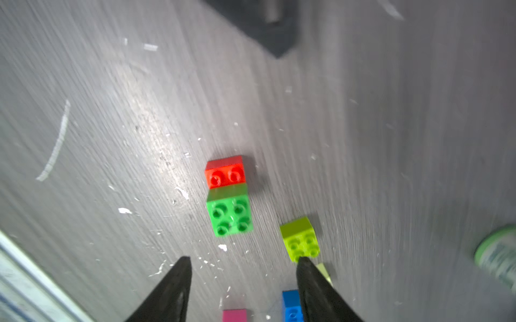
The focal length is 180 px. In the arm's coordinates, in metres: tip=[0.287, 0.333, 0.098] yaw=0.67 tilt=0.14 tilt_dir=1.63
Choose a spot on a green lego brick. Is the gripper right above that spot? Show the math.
Green lego brick: at (230, 214)
Where the gripper would land: (245, 210)
Error right in the image ≈ -0.012 m
Error up in the image ≈ -0.003 m
Image right, in the arm's axes = (cos(yaw), sin(yaw)) = (cos(0.67), sin(0.67)) = (0.784, 0.621)
Image up, in the arm's axes = (-sin(yaw), cos(yaw)) = (-0.621, 0.784)
Move = error right * image right + error up * image up = -0.012 * (0.784, 0.621) + (-0.003) * (-0.621, 0.784) = (-0.008, -0.010) m
New position = tip + move = (0.287, 0.333) + (-0.008, -0.010) = (0.279, 0.323) m
Length of the move = sqrt((-0.008)^2 + (-0.010)^2) = 0.013 m
Lined up (within 0.02 m)? 0.013 < 0.02, so yes
